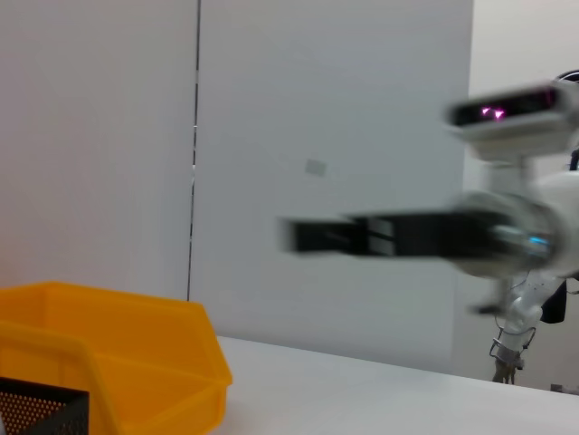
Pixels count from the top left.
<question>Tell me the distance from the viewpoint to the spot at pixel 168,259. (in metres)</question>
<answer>Roughly 0.806 metres.</answer>
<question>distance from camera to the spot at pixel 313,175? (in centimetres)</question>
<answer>78.7 centimetres or so.</answer>
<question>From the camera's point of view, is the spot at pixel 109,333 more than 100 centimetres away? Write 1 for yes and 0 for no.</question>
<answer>0</answer>
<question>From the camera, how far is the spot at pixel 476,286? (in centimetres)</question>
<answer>Estimated at 218.1 centimetres.</answer>
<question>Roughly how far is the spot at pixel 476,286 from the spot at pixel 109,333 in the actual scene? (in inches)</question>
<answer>Looks like 75.2 inches.</answer>
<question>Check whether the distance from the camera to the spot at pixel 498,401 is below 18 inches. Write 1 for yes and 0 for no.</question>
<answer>0</answer>
